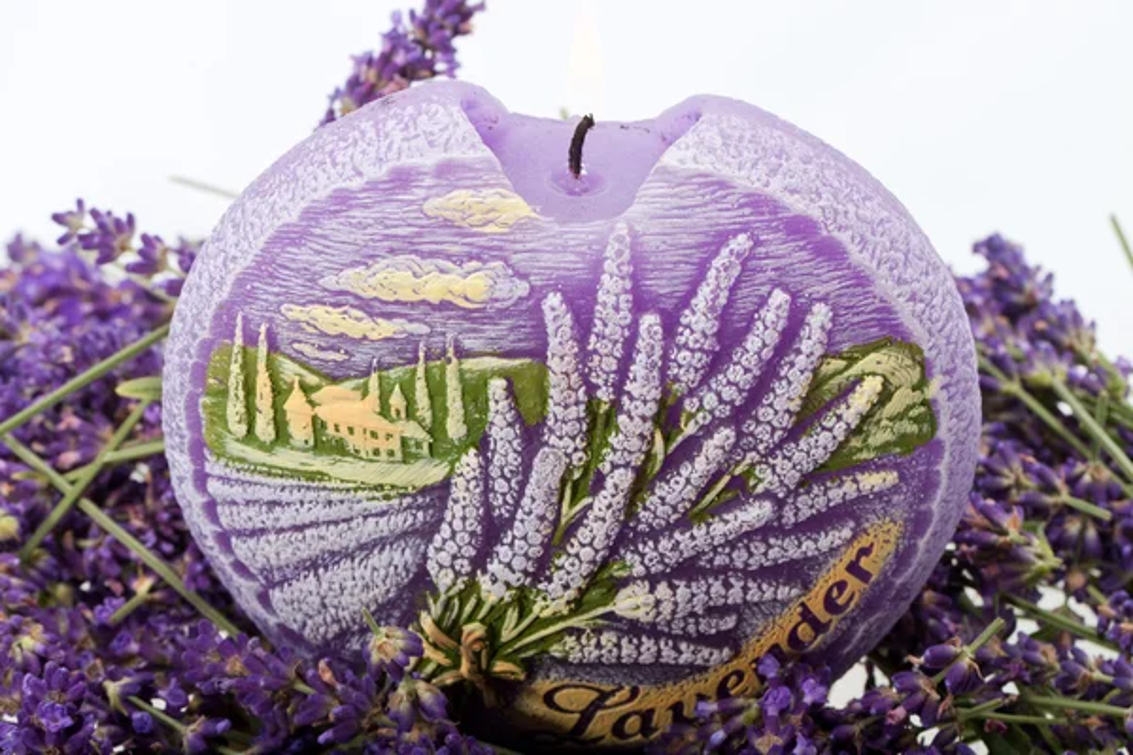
<question>I'd like the distance from the camera to the round purple candle at (573, 401). Answer in inches. Format: JSON</question>
<answer>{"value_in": 12.0}</answer>
<question>I'd like the distance from the camera to the spot at (474, 506). Answer in inches. Format: JSON</question>
<answer>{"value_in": 12.2}</answer>
<question>I'd like the distance from the camera to the spot at (333, 293). Answer in inches. Format: JSON</question>
<answer>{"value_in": 12.0}</answer>
<question>I'd like the distance from the camera to the spot at (473, 550). Answer in inches. Format: JSON</question>
<answer>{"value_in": 12.3}</answer>
<question>I'd like the distance from the camera to the spot at (418, 182). Answer in inches. Format: JSON</question>
<answer>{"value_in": 12.0}</answer>
<question>How far apart, point to point, are the spot at (474, 506) and the round purple candle at (573, 401) in inches? Format: JSON</question>
<answer>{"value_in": 0.8}</answer>
